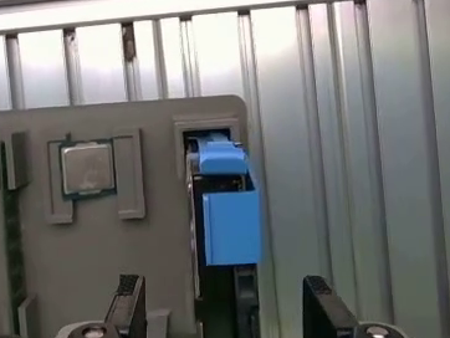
The ribbed metal table near (397,172) sits 13.3 in from the camera.
To fit around the square silver chip near (88,167), the fingers should spread 1.3 in.
The grey holder near (110,266) sits 13.0 in from the camera.
Of the two, the disk near (230,221) and the square silver chip near (88,167), the one nearest the camera is the disk.
